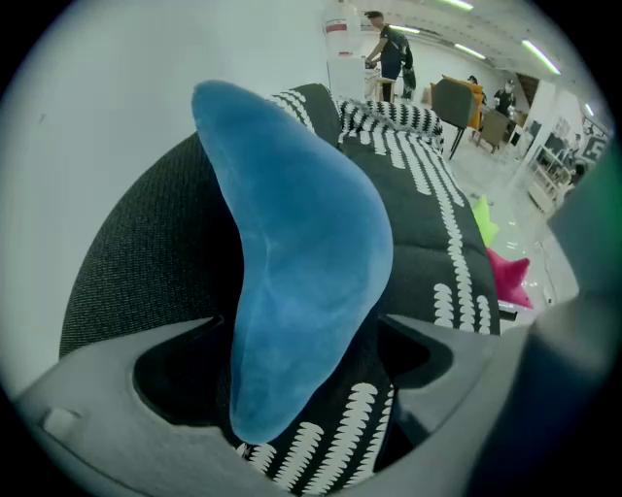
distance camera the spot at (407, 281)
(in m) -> 0.273 m
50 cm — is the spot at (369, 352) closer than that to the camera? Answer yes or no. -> yes
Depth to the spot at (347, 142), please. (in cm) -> 61.0 cm
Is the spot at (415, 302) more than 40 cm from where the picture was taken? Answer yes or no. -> no
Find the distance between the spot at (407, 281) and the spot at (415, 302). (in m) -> 0.047 m
